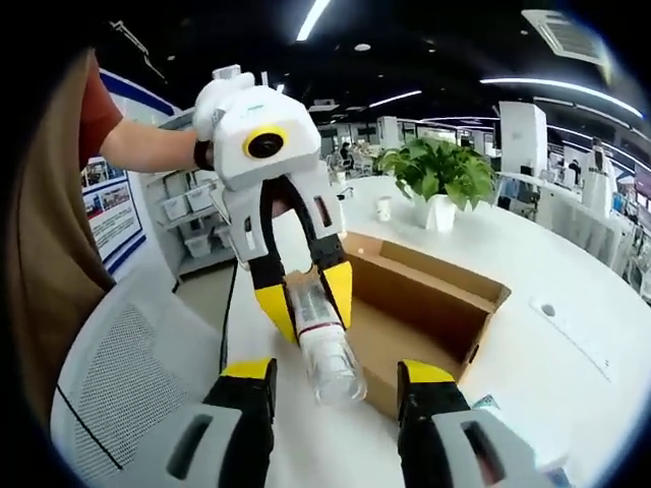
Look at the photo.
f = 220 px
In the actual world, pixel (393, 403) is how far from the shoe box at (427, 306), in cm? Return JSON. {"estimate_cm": 15.8}
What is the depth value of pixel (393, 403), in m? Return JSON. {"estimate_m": 0.184}
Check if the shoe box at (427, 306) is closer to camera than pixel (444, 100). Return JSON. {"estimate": true}
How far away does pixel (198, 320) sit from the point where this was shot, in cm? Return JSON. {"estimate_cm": 31.6}
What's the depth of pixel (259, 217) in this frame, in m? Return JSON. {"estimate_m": 0.152}
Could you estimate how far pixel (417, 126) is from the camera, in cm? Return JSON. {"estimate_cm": 506.0}
